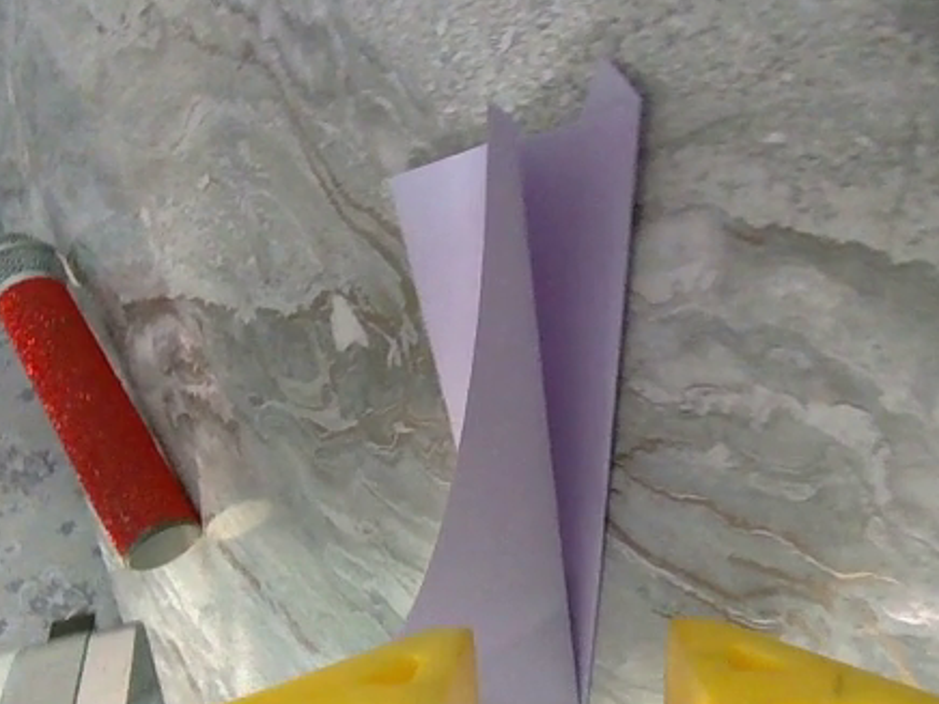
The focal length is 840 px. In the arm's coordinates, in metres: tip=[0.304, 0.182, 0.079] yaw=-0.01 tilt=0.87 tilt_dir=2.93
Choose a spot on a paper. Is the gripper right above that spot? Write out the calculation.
Paper: pixel (513, 224)
Where the gripper would land: (875, 486)
Gap right in the picture ≈ -0.068 m
Gap up in the picture ≈ 0.037 m
Picture right, in the arm's axes = (cos(yaw), sin(yaw)) = (cos(-0.01), sin(-0.01)) = (1.000, -0.010)
Picture up, in the arm's axes = (-sin(yaw), cos(yaw)) = (0.010, 1.000)
Move = gap right × picture right + gap up × picture up = -0.068 × (1.000, -0.010) + 0.037 × (0.010, 1.000) = (-0.068, 0.038) m
Goal = tip + move = (0.304, 0.182) + (-0.068, 0.038) = (0.236, 0.220) m
Length of the move = √((-0.068)² + 0.038²) = 0.078 m
Lined up (within 0.02 m)? 0.078 ≥ 0.02, so no
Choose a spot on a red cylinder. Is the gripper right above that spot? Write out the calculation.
Red cylinder: pixel (141, 504)
Where the gripper would land: (875, 486)
Gap right in the picture ≈ -0.362 m
Gap up in the picture ≈ -0.128 m
Picture right, in the arm's axes = (cos(yaw), sin(yaw)) = (cos(-0.01), sin(-0.01)) = (1.000, -0.010)
Picture up, in the arm's axes = (-sin(yaw), cos(yaw)) = (0.010, 1.000)
Move = gap right × picture right + gap up × picture up = -0.362 × (1.000, -0.010) + (-0.128) × (0.010, 1.000) = (-0.363, -0.124) m
Goal = tip + move = (0.304, 0.182) + (-0.363, -0.124) = (-0.059, 0.058) m
Length of the move = √((-0.363)² + (-0.124)²) = 0.384 m
Lined up (within 0.02 m)? 0.384 ≥ 0.02, so no
